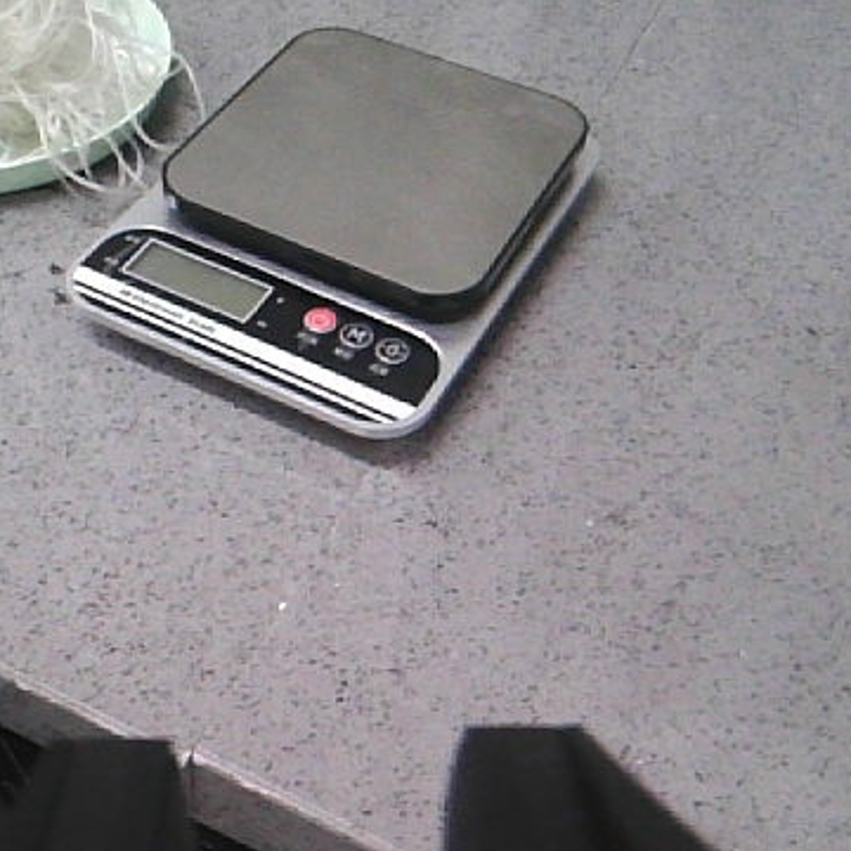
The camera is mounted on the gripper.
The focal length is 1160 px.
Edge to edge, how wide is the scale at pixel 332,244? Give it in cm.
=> 14.3 centimeters.
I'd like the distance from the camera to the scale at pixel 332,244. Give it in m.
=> 0.426 meters.
